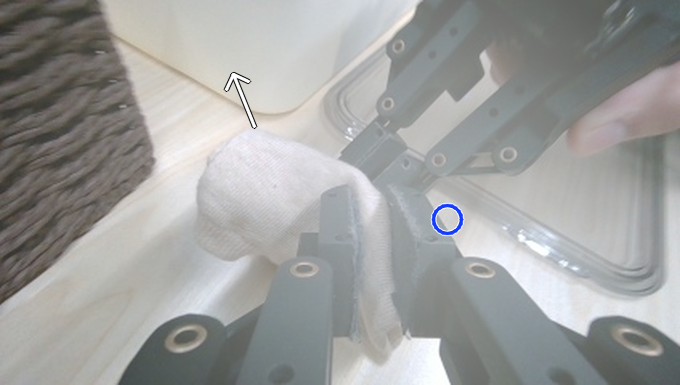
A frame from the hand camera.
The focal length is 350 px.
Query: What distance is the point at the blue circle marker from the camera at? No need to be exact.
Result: The point at the blue circle marker has a depth from the camera of 0.18 metres.
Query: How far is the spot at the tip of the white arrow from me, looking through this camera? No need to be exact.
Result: Judging by eye, the spot at the tip of the white arrow is 0.18 metres from the camera.
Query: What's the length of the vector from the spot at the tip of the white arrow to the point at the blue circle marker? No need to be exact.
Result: The Euclidean distance from the spot at the tip of the white arrow to the point at the blue circle marker measures 0.13 metres.
